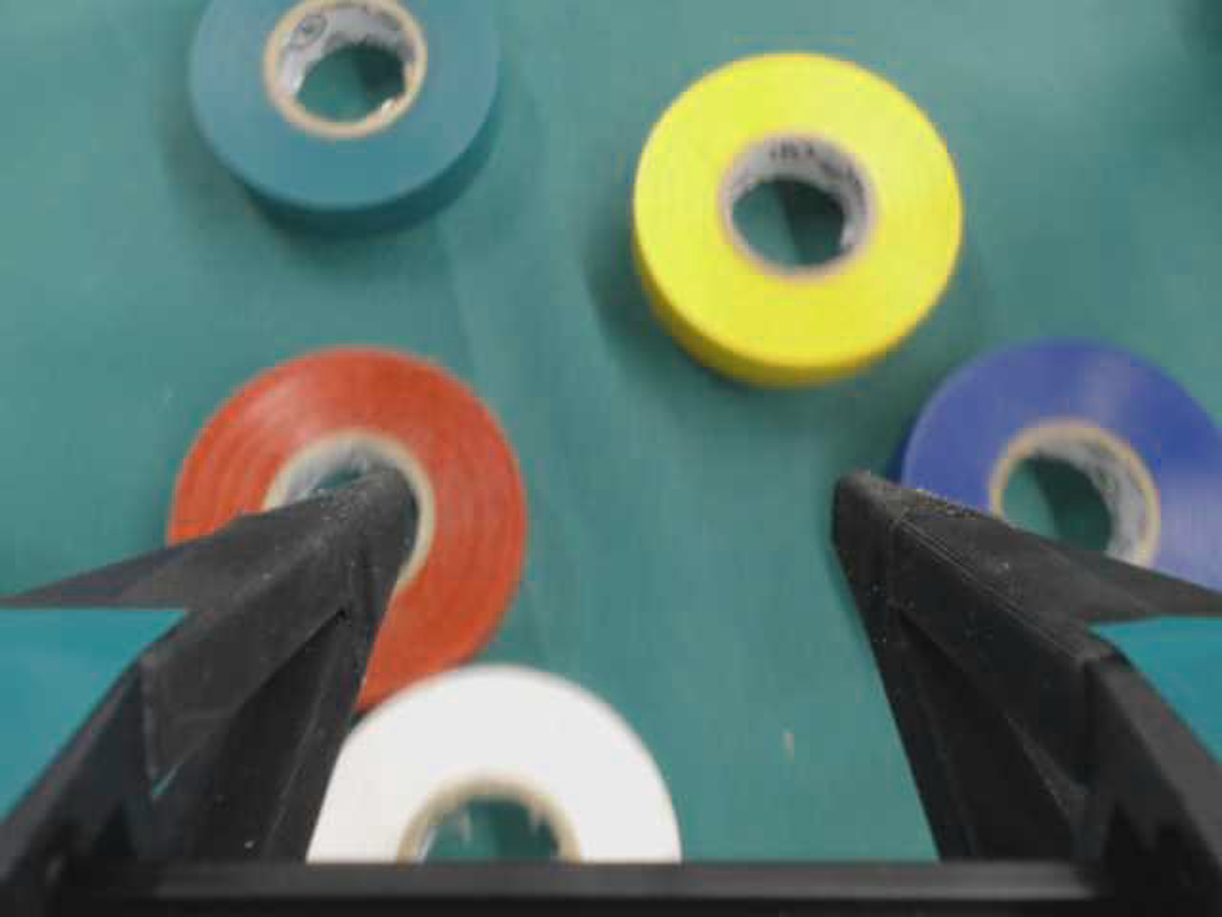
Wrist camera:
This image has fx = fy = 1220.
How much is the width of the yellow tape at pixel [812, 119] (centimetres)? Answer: 7.3 cm.
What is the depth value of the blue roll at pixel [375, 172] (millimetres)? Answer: 273 mm.
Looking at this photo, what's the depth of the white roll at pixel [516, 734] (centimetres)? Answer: 24.1 cm.
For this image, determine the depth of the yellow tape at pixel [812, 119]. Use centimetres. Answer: 27.7 cm.
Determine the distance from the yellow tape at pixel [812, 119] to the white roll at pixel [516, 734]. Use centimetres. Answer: 15.1 cm.
